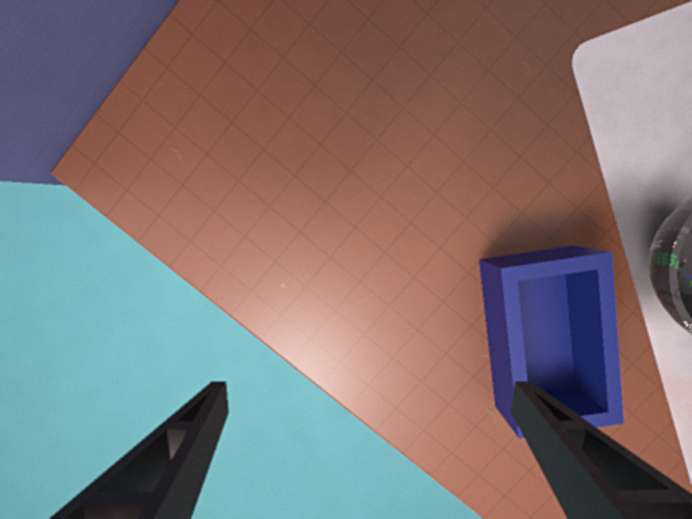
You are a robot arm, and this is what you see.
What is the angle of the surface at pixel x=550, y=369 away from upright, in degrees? 90
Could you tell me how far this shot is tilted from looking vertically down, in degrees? 7
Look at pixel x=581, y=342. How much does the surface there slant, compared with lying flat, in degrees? 90
